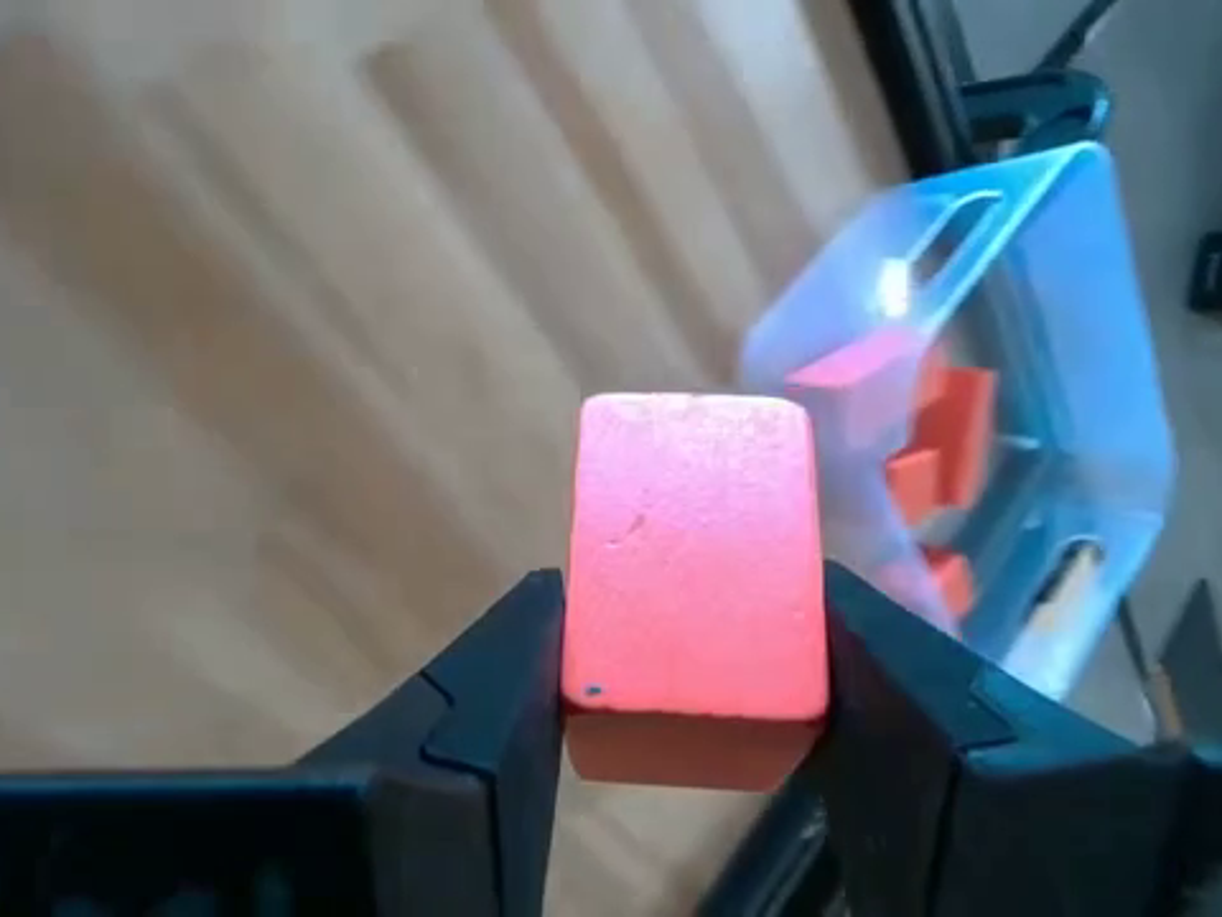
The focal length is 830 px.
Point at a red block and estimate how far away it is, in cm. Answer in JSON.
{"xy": [696, 592], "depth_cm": 9.1}
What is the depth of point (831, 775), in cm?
8.6
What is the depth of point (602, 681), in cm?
8.6
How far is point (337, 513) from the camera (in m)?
0.235
